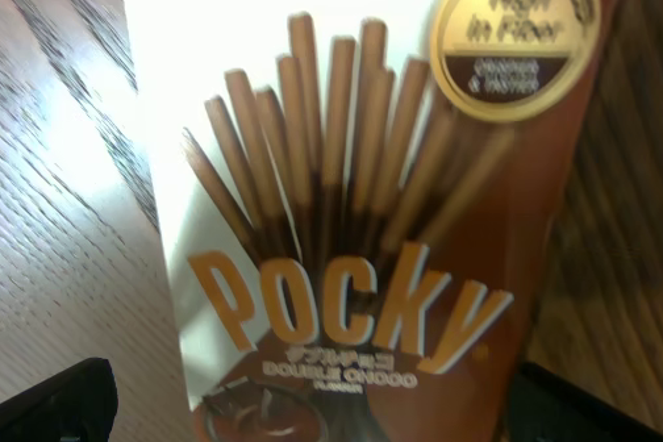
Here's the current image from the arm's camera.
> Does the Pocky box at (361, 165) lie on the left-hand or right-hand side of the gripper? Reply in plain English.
In this image, the Pocky box at (361, 165) sits on the gripper's right.
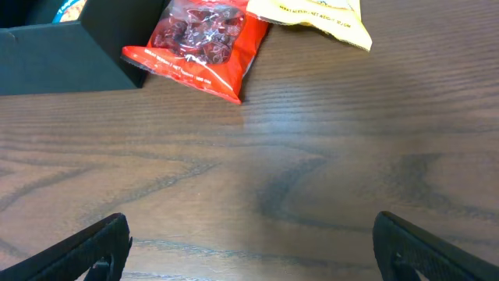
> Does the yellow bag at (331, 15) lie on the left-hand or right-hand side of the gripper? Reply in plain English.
In this image, the yellow bag at (331, 15) sits on the gripper's right.
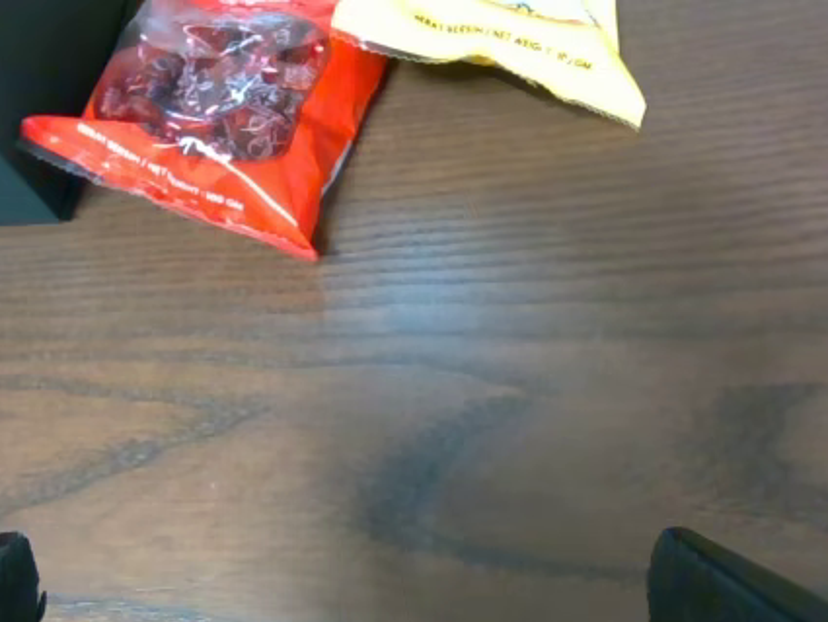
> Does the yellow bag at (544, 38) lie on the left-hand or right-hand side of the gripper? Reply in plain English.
In this image, the yellow bag at (544, 38) sits on the gripper's right.
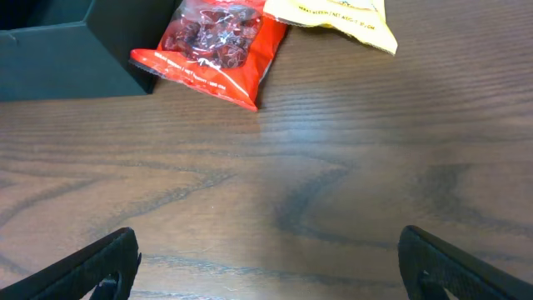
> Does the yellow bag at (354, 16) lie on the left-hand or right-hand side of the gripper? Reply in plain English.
In this image, the yellow bag at (354, 16) sits on the gripper's right.
